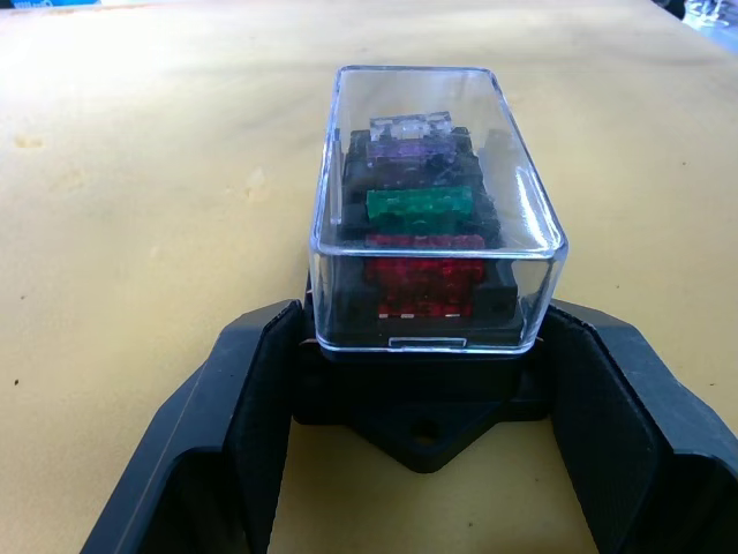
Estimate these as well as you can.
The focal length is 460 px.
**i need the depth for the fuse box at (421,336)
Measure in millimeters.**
79mm

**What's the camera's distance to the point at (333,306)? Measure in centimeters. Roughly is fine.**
8cm

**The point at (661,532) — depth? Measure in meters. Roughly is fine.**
0.06m

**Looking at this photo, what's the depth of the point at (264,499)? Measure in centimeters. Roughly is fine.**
7cm

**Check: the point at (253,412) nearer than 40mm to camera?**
no

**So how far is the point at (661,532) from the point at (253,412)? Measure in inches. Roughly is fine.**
2in

